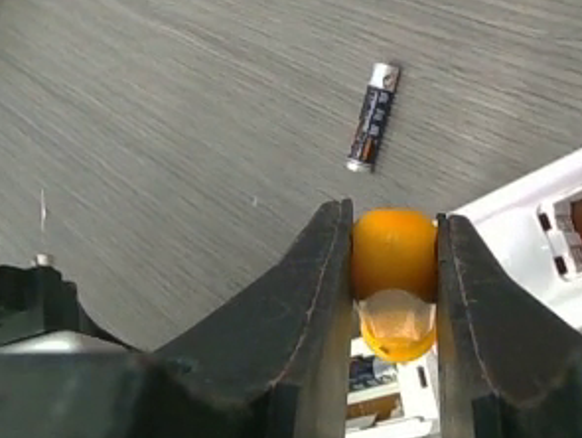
Quick one: depth of pixel (x=415, y=62)? Use a full sentence.
Answer:
The range from the camera to pixel (x=415, y=62) is 28.0cm.
Quick check: how far is pixel (x=111, y=259) from pixel (x=529, y=107)? Use a full sentence.
Answer:
The straight-line distance between pixel (x=111, y=259) and pixel (x=529, y=107) is 23.6cm.
Ranking pixel (x=50, y=212) and pixel (x=529, y=107) by distance from the camera, which comes out farther? Use a full sentence.
Answer:
Of pixel (x=50, y=212) and pixel (x=529, y=107), the one farther from the camera is pixel (x=50, y=212).
Guess how far pixel (x=326, y=415) is from the lens. Use a full sentence.
Answer:
The distance from the camera to pixel (x=326, y=415) is 8.5cm.
Compute the depth of pixel (x=111, y=259) in camera coordinates. Use a full sentence.
Answer:
From the viewpoint of this photo, pixel (x=111, y=259) is 40.5cm away.
Can you tell how far pixel (x=176, y=300) is from the camera? Use a full sentence.
Answer:
From the viewpoint of this photo, pixel (x=176, y=300) is 36.8cm away.
Work out how far pixel (x=176, y=300) is from pixel (x=326, y=415). Use a full sentence.
Answer:
The straight-line distance between pixel (x=176, y=300) and pixel (x=326, y=415) is 28.8cm.
